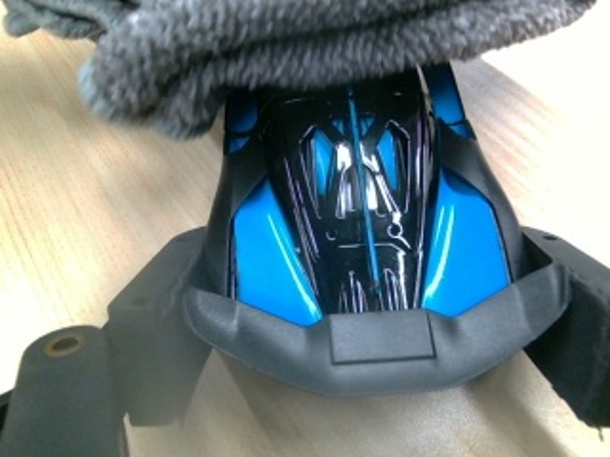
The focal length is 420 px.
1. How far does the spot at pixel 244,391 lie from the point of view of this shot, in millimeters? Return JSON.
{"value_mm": 96}
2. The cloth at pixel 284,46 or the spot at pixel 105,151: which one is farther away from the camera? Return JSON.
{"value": "spot at pixel 105,151"}
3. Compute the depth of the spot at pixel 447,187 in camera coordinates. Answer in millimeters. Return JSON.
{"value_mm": 88}
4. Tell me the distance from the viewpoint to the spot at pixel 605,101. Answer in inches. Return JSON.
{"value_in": 5}
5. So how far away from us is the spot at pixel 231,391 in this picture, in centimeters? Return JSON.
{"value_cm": 10}
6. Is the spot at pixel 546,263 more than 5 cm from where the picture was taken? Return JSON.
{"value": true}
